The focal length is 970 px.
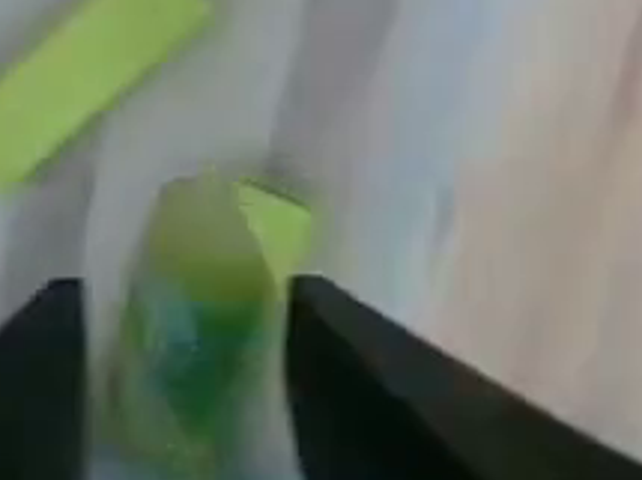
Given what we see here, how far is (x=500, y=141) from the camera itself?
10.27 inches

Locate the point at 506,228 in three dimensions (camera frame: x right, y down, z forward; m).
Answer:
(0.046, -0.004, 0.268)

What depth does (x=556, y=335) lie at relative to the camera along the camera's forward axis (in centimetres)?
27.7

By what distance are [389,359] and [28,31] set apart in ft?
0.61

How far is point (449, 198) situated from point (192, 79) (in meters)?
0.07

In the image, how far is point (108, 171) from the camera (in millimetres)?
255

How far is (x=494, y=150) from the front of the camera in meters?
0.26

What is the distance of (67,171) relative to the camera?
0.26 metres

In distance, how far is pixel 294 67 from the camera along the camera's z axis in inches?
9.92

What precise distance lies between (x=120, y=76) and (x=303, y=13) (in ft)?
0.16

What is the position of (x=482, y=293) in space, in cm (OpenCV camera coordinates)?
(4.1, 1.4, 27.3)

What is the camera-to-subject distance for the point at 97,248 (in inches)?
10.39

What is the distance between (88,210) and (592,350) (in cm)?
13.9

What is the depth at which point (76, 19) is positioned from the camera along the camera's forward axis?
234 mm

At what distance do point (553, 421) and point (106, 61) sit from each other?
0.18m

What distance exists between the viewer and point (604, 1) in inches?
9.89

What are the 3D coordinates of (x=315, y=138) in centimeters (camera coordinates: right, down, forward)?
(-0.2, -2.7, 25.8)
